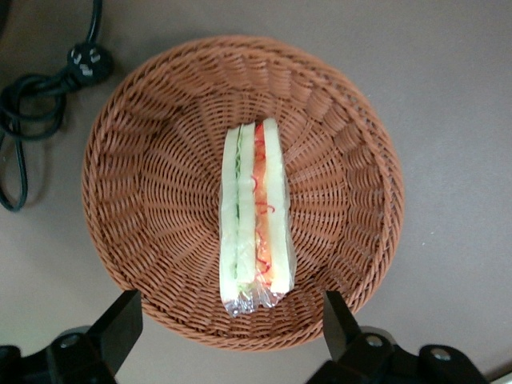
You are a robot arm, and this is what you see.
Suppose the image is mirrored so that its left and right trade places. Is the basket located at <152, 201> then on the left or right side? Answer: Right
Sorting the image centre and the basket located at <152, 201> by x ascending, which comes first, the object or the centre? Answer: The object
